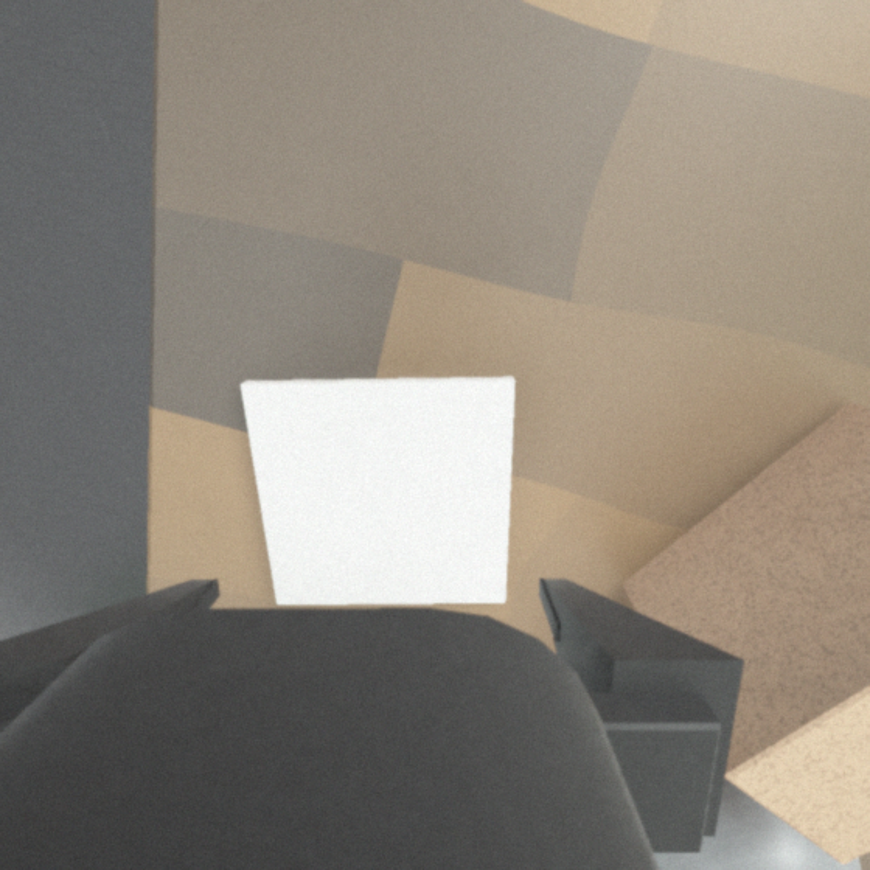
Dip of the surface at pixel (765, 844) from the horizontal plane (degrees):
61
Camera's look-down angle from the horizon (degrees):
68
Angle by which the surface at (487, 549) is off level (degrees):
0
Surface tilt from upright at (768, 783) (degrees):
90
